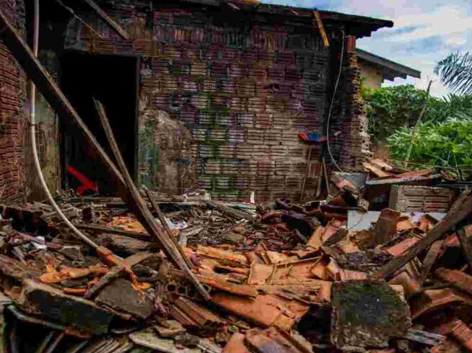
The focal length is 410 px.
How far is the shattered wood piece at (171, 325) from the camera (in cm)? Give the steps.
Endpoints: (153, 325), (185, 331)
True size ≈ 26.4 cm
Size in the image = √((185 - 153)² + (331 - 325)²) = 33 px
Depth = focal length · true size / size in the image = 410 · 26.4 / 33 = 328.0 cm
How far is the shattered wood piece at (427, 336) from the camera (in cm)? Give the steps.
Endpoints: (405, 333), (443, 342)
True size ≈ 32.9 cm
Size in the image = √((443 - 405)² + (342 - 333)²) = 39 px
Depth = focal length · true size / size in the image = 410 · 32.9 / 39 = 345.9 cm
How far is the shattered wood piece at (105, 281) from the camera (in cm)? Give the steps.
Endpoints: (84, 297), (121, 268)
True size ≈ 38.5 cm
Size in the image = √((121 - 84)² + (297 - 268)²) = 47 px
Depth = focal length · true size / size in the image = 410 · 38.5 / 47 = 335.9 cm
